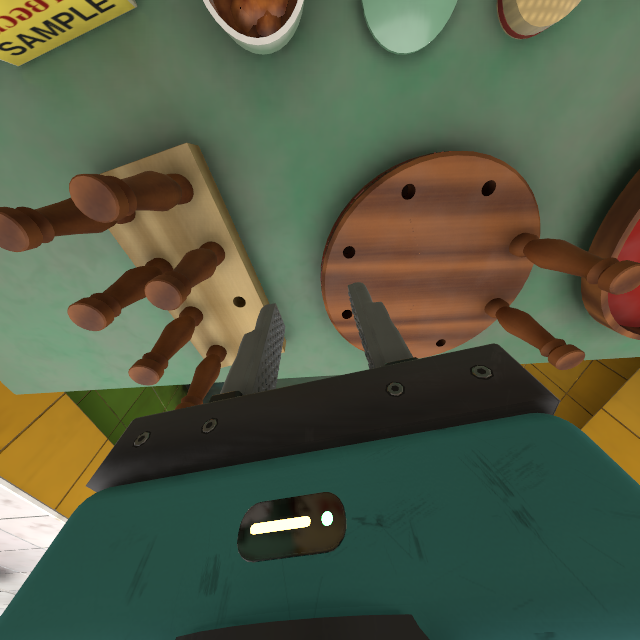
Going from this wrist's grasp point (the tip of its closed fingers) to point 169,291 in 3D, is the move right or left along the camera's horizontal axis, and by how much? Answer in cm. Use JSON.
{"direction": "left", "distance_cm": 10.7}

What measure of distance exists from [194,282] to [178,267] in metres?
0.017

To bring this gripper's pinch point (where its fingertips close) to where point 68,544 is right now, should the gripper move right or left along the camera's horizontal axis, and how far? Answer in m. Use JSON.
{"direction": "left", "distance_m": 0.047}

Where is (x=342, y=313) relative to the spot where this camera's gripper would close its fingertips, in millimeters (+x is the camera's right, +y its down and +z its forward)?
(35, -1, 176)

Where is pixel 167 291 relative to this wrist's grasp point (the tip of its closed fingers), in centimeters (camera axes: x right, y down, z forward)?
(-10.8, -1.2, 1.7)

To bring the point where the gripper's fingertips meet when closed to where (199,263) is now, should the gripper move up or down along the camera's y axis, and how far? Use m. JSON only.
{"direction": "up", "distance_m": 0.043}

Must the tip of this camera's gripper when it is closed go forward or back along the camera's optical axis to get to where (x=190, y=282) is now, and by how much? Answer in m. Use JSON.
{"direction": "forward", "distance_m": 0.042}

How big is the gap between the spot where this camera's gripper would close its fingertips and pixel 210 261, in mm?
134

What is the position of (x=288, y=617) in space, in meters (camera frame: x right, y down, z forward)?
(-0.004, 0.041, 0.032)

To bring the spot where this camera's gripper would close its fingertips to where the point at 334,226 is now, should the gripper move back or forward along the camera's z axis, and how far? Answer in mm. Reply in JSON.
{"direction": "forward", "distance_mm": 117}

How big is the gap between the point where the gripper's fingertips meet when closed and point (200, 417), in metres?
0.098

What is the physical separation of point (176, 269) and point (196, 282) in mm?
18

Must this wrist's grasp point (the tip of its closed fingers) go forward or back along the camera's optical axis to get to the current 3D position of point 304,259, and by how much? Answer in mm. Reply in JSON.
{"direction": "forward", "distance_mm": 149}

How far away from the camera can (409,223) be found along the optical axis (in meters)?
0.255

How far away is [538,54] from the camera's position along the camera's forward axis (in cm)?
21.1

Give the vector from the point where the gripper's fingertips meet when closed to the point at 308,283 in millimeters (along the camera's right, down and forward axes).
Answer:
(-13, -42, 168)

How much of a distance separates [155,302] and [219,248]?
10.4 cm

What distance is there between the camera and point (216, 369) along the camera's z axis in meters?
0.302

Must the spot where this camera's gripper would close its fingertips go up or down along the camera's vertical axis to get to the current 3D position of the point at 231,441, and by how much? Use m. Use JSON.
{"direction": "down", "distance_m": 0.039}

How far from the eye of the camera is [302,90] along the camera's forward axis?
21.6cm
